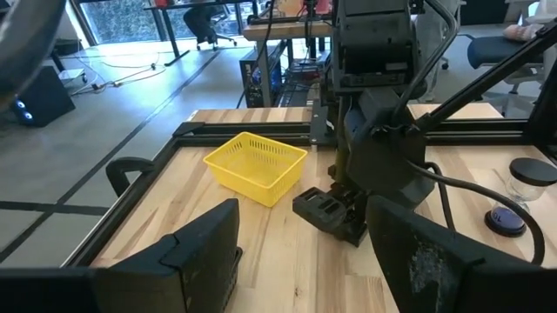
the black cap seen at <533, 170> horizontal side vs hand: Right
the black cap seen at <533, 170> forward offset from the jaw tips along the gripper's pointing direction: 211 mm
